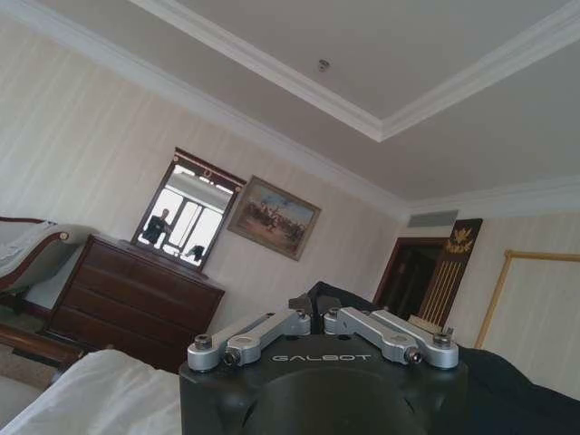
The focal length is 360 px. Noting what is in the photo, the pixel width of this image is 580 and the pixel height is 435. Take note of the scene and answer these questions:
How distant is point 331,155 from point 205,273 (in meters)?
1.706

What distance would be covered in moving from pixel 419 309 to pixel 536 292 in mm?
1185

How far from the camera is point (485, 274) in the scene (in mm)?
2597

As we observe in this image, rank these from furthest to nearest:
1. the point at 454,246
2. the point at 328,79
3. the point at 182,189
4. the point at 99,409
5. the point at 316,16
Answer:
the point at 182,189 → the point at 454,246 → the point at 328,79 → the point at 316,16 → the point at 99,409

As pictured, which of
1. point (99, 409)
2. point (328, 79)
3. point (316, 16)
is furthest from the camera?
point (328, 79)

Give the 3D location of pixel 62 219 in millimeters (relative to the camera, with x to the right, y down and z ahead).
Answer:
(-2019, -23, 3131)

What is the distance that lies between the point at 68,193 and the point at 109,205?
34.8 cm

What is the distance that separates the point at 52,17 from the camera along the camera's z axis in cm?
314.0

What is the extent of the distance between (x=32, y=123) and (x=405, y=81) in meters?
3.100

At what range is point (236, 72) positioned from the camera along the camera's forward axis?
9.201 feet

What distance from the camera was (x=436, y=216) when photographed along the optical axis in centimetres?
347.2

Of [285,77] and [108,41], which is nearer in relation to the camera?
[285,77]

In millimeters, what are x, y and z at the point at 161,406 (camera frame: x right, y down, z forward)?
(-442, 626, 1206)

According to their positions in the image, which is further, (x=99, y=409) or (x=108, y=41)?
(x=108, y=41)

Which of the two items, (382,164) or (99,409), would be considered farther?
(382,164)

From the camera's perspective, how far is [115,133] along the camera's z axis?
10.731 feet

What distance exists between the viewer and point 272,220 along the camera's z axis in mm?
3624

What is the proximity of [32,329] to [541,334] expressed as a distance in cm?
357.2

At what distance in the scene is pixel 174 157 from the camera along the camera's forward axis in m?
3.334

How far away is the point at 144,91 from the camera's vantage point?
10.985ft

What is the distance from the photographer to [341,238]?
382.6 cm

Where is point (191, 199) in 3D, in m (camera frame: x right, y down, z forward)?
(-0.952, -0.215, 3.400)

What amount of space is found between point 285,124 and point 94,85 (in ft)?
5.808
